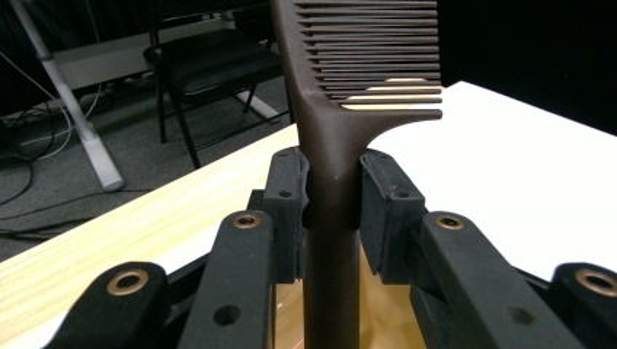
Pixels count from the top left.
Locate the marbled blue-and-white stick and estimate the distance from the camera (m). This image doesn't seem to have a marbled blue-and-white stick in it.
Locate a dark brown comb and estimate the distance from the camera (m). (x=342, y=146), 0.10 m
